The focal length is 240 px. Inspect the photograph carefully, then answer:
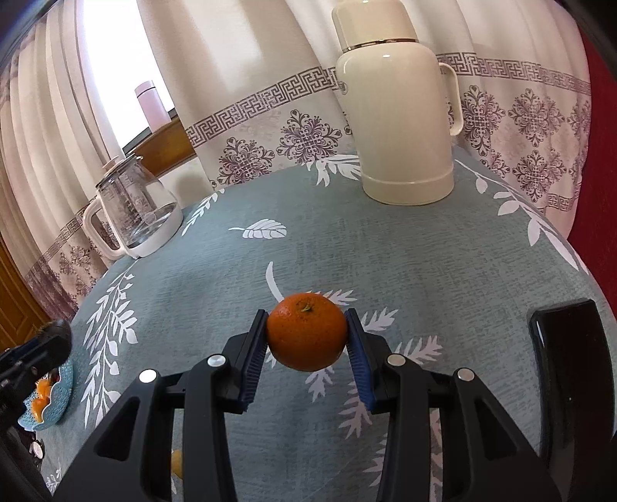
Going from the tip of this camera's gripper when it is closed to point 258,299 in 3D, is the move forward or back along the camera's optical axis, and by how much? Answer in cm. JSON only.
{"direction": "forward", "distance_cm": 7.7}

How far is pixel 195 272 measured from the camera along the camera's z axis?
277 millimetres

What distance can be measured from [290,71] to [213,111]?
18.5 centimetres

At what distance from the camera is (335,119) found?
0.408m

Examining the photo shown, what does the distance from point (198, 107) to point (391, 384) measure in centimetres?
54.7

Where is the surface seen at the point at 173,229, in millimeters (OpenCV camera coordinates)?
(-268, -51, 425)

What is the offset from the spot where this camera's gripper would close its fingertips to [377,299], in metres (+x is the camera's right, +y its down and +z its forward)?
(0.051, -0.003, 0.039)

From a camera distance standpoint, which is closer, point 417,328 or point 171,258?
point 417,328

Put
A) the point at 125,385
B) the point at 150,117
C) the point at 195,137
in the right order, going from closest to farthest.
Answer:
the point at 125,385, the point at 195,137, the point at 150,117

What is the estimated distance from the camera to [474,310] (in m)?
0.131

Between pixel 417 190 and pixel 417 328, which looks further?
pixel 417 190

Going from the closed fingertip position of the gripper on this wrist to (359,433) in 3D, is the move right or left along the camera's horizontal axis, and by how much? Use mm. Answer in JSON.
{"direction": "right", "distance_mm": 28}

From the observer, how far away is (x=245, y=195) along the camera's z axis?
16.31 inches

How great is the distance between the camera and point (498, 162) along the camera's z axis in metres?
0.436

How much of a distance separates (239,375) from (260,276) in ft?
0.525

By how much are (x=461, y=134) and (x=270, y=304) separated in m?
0.504

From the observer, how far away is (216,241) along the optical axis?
12.50 inches

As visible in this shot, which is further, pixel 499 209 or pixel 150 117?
pixel 150 117

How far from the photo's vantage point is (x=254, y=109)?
0.432 metres

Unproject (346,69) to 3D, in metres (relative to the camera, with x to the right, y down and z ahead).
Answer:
(0.042, -0.191, 0.188)

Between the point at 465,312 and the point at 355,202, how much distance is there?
189mm

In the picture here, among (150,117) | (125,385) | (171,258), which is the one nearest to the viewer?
(125,385)

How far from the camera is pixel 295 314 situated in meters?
0.103

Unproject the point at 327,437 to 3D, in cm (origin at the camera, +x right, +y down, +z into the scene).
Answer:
(1.2, 10.3, 10.5)

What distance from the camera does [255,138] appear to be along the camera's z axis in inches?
18.55

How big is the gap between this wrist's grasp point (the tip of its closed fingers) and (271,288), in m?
0.090

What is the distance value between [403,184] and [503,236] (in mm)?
122
